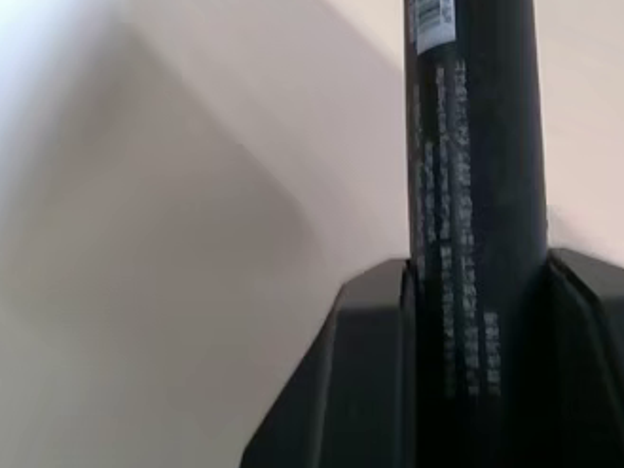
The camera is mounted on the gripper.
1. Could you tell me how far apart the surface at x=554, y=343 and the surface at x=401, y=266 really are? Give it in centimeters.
1.9 cm
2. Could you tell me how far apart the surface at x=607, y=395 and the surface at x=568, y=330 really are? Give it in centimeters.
1.3 cm
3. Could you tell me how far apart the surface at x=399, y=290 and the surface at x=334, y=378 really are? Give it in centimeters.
1.5 cm
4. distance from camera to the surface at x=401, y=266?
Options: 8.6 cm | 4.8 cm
8.6 cm
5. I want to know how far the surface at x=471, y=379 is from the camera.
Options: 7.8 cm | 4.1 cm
7.8 cm
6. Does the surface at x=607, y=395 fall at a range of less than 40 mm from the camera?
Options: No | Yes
No
